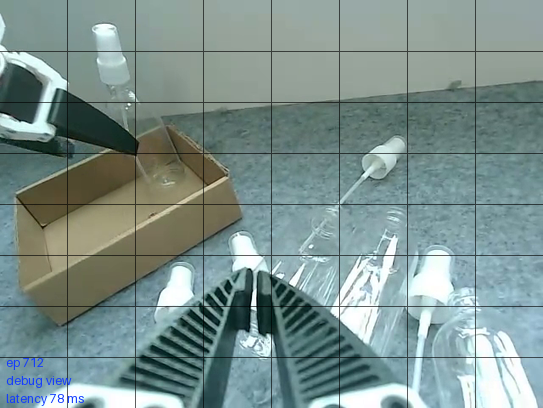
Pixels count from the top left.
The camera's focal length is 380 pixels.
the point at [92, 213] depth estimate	36.2 centimetres.
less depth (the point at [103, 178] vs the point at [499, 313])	The point at [499, 313].
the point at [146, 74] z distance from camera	48.4 centimetres.
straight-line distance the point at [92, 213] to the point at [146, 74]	21.2 centimetres.
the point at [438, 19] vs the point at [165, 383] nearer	The point at [165, 383].
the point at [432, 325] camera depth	20.5 centimetres.
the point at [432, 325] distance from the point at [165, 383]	16.5 centimetres.
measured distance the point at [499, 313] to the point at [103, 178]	34.7 centimetres.
